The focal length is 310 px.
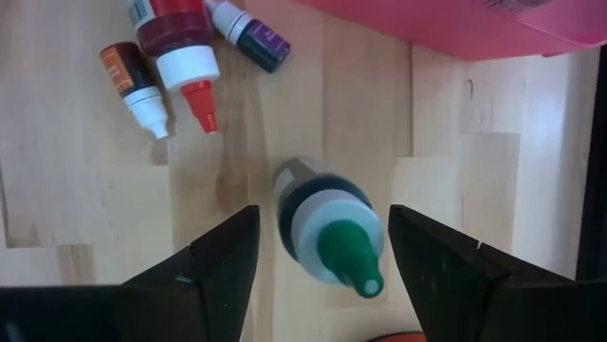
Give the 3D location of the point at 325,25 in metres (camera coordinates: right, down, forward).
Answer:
(0.014, -0.084, 0.177)

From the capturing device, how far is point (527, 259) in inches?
8.40

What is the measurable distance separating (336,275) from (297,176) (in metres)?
0.062

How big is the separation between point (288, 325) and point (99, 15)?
210mm

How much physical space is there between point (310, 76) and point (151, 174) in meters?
0.107

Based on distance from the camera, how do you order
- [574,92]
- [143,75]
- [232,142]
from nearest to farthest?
[143,75] < [232,142] < [574,92]

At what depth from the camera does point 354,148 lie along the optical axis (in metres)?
0.188

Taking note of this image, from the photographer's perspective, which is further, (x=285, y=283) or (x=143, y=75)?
(x=285, y=283)

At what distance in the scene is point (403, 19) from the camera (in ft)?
0.513

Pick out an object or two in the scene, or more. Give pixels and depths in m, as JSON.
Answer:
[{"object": "upright green-capped dropper bottle", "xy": [327, 228], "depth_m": 0.091}]

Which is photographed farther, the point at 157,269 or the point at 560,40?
the point at 560,40

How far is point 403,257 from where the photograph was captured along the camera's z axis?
0.099m

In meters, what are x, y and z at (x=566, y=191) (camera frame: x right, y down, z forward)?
(0.182, 0.014, 0.210)

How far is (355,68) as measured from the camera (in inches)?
7.17

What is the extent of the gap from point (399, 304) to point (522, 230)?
0.098 meters

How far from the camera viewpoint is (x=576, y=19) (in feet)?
0.412

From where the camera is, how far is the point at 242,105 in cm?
17.7

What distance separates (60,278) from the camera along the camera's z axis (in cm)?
17.7
